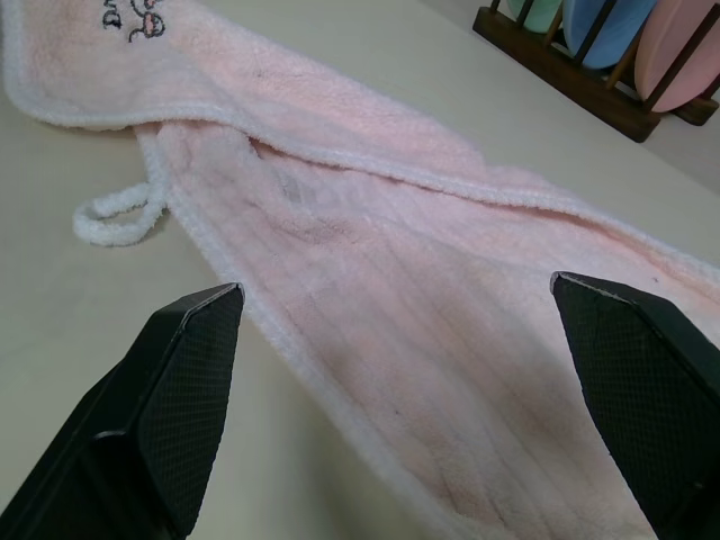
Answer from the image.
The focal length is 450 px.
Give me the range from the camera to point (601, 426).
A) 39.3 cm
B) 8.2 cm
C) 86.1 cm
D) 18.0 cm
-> B
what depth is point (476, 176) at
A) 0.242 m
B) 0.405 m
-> A
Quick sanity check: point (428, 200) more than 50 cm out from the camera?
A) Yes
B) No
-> B
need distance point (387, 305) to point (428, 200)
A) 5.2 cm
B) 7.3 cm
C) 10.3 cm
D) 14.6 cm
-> B
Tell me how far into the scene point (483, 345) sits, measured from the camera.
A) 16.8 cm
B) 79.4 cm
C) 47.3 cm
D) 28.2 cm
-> A
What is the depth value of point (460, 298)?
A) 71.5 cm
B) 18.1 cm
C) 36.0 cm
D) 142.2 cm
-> B
